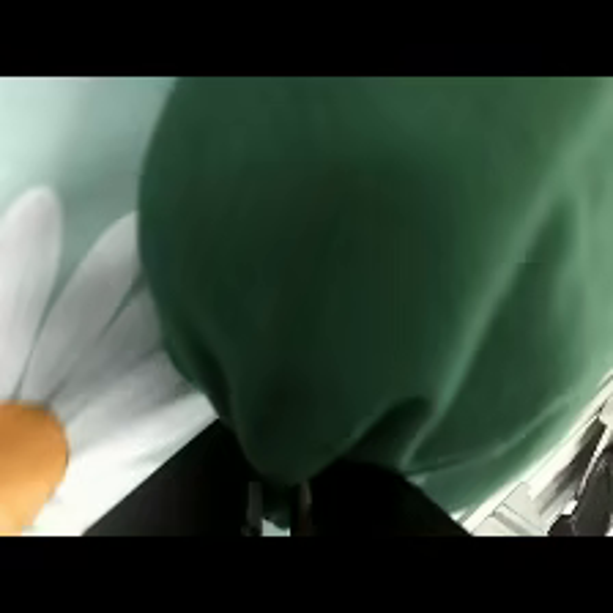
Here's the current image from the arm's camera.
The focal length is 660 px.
the spot at (105,151) depth: 11.7 centimetres.
the spot at (39,162) depth: 10.9 centimetres.
the spot at (23,146) depth: 10.6 centimetres.
the spot at (75,129) depth: 11.1 centimetres.
